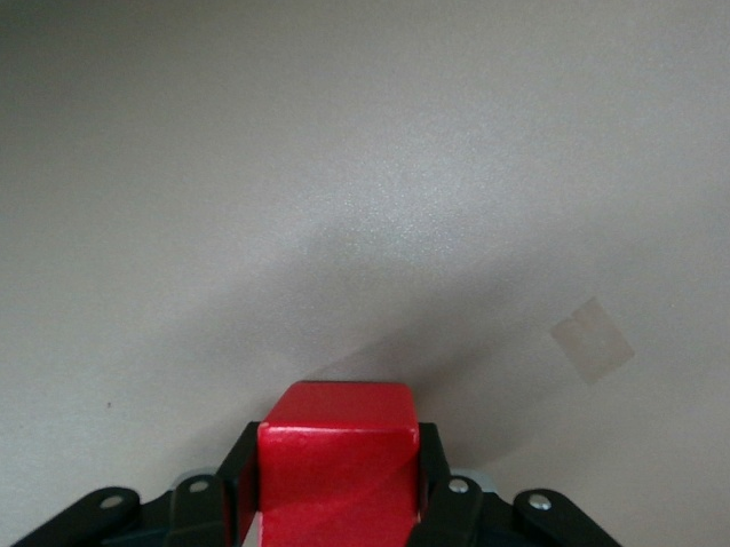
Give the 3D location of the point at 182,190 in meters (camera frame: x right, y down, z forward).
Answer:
(-0.076, -0.034, 0.185)

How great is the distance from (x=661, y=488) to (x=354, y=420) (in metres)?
0.138

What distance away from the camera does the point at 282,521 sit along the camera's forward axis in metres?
0.135

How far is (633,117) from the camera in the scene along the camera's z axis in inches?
6.96

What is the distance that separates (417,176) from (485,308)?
6.0 centimetres

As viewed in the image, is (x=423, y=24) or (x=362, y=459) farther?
(x=423, y=24)

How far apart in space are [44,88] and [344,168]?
131 mm

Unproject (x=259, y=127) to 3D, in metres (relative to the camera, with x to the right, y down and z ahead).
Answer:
(-0.044, -0.060, 0.183)

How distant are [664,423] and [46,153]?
280 millimetres

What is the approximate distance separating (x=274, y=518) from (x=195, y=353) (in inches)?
3.08

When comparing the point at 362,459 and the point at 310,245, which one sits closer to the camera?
the point at 362,459

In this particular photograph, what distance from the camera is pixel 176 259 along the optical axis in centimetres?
18.5

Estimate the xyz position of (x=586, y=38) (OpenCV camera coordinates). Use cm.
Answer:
(8.9, -9.5, 17.7)

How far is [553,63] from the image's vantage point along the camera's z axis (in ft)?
0.584

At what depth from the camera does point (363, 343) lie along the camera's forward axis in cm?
18.2

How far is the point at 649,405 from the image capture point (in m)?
0.178

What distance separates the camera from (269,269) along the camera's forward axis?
18.3 cm

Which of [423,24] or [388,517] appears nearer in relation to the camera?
[388,517]

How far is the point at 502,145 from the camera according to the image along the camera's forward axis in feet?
0.588

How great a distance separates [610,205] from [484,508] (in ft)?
0.426

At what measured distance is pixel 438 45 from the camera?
180 millimetres
